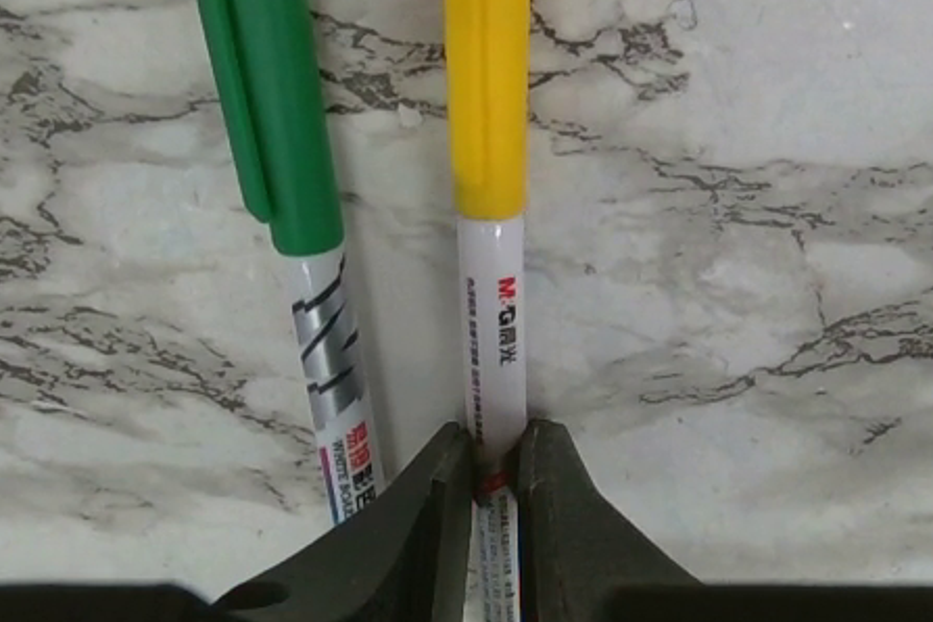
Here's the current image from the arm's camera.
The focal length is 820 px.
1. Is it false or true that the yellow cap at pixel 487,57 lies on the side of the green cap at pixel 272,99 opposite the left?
true
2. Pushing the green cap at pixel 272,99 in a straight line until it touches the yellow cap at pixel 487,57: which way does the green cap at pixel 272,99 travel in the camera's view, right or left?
right
